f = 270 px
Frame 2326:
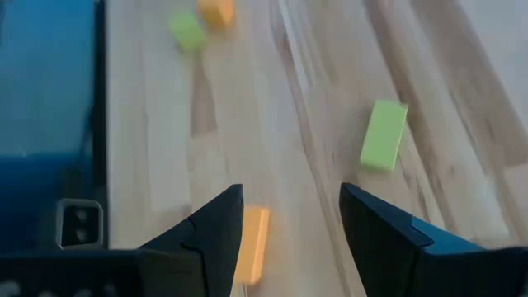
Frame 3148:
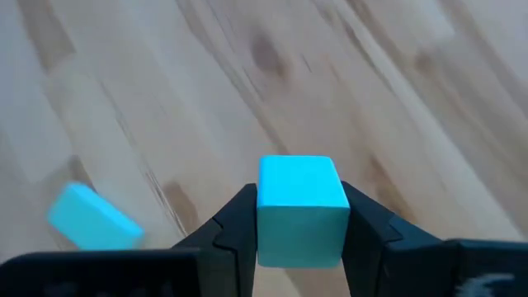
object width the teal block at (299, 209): 3 centimeters
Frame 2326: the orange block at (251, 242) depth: 22 centimeters
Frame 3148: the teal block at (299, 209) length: 4 centimeters
